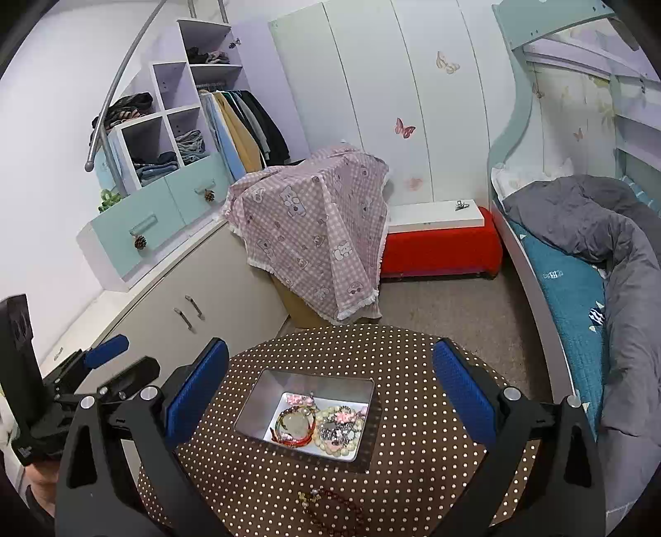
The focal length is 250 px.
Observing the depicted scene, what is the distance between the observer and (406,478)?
193mm

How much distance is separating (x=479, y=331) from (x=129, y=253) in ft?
5.04

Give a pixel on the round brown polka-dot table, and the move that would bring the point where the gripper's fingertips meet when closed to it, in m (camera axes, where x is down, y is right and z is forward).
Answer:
[413, 446], offset (0.160, 0.092, 0.093)

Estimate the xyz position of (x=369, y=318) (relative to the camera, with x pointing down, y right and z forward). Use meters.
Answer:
(0.254, 0.207, 1.313)

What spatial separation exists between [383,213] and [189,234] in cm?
99.8

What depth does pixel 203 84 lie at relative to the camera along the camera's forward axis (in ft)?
3.63

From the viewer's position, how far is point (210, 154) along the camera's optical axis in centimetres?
108.7

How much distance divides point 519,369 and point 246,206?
55.37 inches

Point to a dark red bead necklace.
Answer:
[331,506]

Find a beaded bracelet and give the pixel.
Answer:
(339, 430)

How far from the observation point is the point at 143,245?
740 millimetres

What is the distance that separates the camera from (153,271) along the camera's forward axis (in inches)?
30.20

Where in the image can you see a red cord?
(294,426)

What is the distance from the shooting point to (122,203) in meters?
0.66

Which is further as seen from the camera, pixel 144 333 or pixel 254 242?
pixel 254 242

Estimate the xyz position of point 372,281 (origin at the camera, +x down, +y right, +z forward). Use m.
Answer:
(0.060, 0.215, 1.258)

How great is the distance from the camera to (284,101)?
1310 millimetres

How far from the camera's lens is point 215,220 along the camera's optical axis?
1.05 meters

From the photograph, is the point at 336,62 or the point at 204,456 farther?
the point at 336,62

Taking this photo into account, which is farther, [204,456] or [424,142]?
[424,142]

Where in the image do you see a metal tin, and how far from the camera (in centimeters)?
[265, 390], 29.1 centimeters

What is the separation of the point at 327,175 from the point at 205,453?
3.050ft
